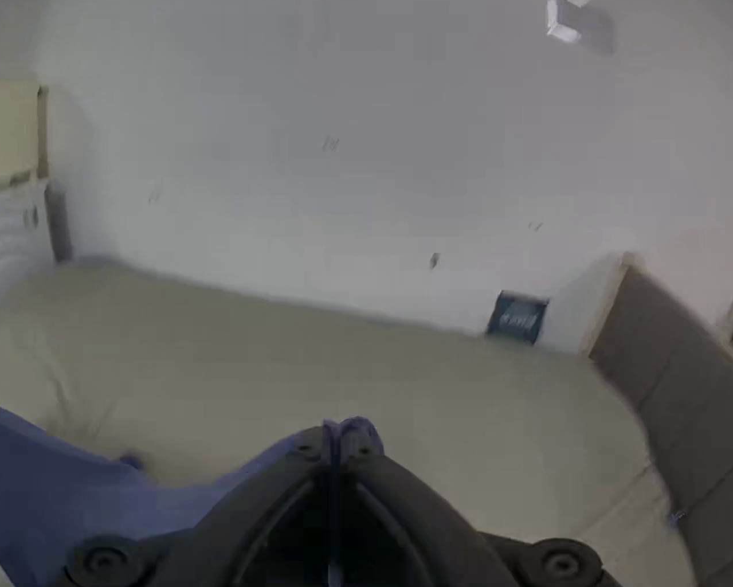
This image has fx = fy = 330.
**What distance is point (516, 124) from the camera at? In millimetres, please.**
742 millimeters

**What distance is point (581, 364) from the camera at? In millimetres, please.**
841 millimeters

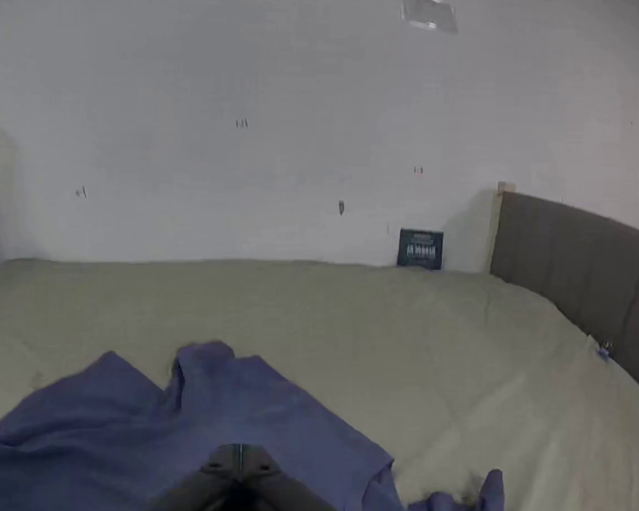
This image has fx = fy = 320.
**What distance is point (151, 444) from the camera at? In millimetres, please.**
270 millimeters

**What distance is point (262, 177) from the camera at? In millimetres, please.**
1051 millimeters

